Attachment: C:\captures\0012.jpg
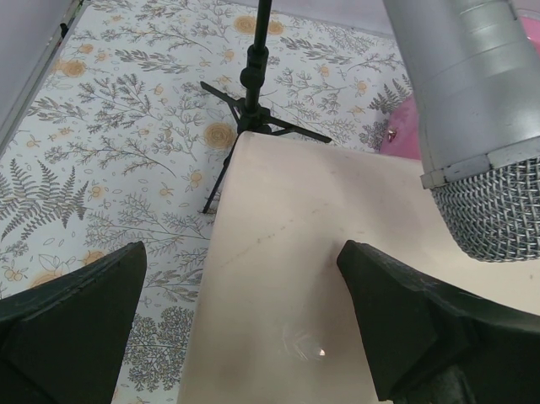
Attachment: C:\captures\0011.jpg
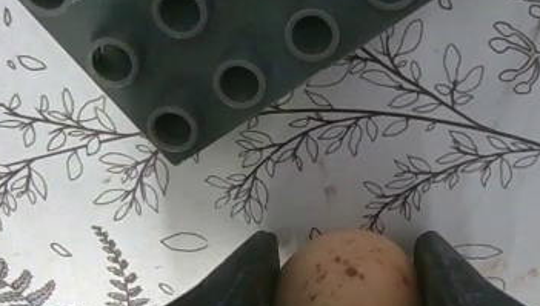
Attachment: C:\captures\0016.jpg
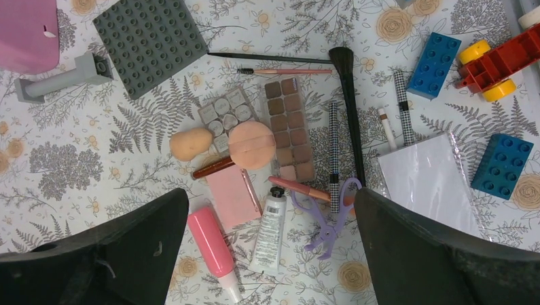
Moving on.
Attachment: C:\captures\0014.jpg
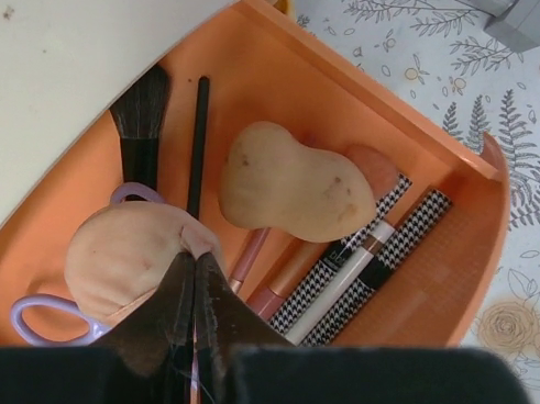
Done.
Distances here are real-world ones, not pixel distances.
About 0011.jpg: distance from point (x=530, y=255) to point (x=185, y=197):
7.9 cm
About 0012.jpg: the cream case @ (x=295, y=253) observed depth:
15.3 cm
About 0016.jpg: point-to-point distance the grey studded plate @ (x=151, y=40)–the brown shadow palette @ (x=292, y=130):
22.7 cm
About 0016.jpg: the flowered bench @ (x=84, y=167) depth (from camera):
43.2 cm
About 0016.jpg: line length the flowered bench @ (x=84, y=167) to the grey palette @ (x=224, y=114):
23.5 cm
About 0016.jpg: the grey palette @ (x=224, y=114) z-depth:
37.4 cm
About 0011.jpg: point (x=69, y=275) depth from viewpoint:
16.4 cm
